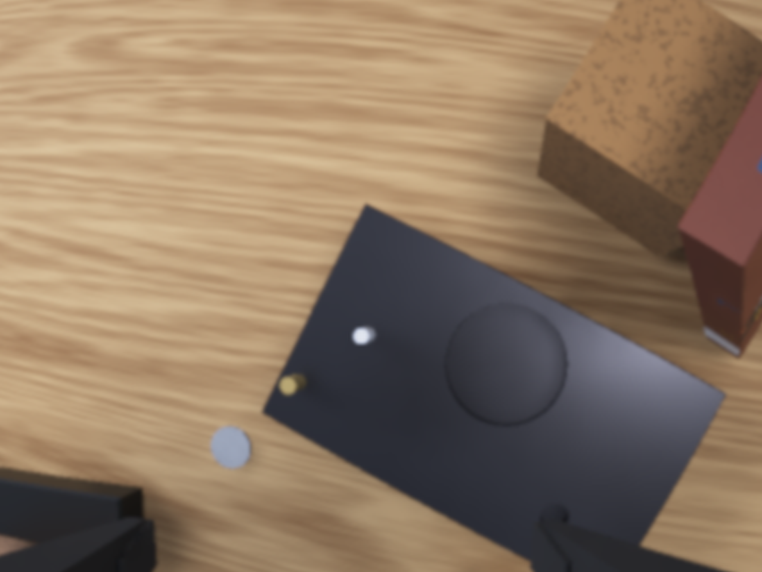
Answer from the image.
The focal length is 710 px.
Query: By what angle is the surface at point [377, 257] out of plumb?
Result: Approx. 90°.
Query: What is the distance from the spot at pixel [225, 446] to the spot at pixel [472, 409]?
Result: Approx. 11 cm.
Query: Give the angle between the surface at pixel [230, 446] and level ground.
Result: Approx. 0°.
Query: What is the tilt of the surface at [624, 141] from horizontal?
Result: Approx. 0°.
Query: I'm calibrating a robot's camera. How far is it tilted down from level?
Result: Approx. 79°.
